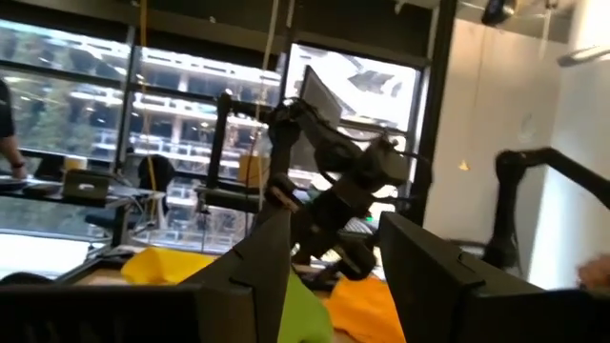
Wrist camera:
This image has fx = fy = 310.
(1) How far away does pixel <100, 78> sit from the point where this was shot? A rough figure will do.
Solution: approx. 3.1 metres
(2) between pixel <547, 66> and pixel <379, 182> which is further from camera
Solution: pixel <547, 66>
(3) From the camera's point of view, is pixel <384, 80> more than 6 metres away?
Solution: no
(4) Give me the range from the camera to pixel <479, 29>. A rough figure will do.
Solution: approx. 3.1 metres
